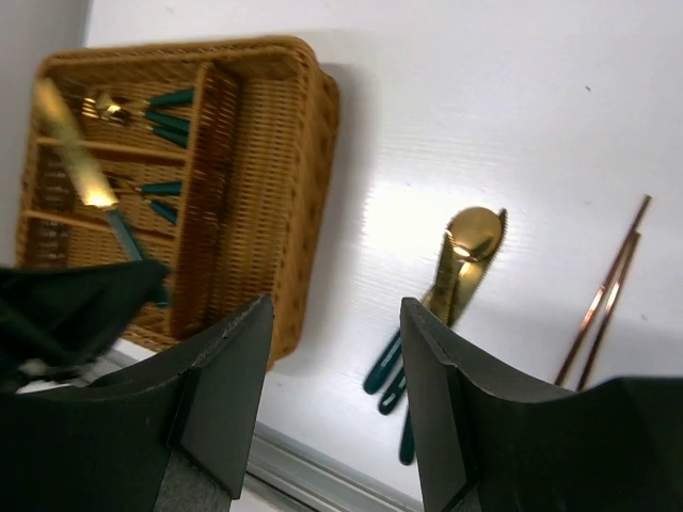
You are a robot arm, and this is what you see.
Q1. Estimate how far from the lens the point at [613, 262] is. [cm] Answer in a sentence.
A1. From the lens, the point at [613, 262] is about 29.1 cm away.

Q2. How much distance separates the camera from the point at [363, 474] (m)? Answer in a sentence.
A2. The estimated depth of the point at [363, 474] from the camera is 0.369 m.

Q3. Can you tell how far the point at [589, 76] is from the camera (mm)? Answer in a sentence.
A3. The point at [589, 76] has a depth from the camera of 299 mm.

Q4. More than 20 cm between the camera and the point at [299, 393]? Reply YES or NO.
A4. YES

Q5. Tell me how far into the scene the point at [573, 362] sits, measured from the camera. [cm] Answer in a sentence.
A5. The depth of the point at [573, 362] is 29.9 cm.

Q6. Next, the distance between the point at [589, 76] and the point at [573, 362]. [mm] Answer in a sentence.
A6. From the point at [589, 76] to the point at [573, 362] it is 207 mm.

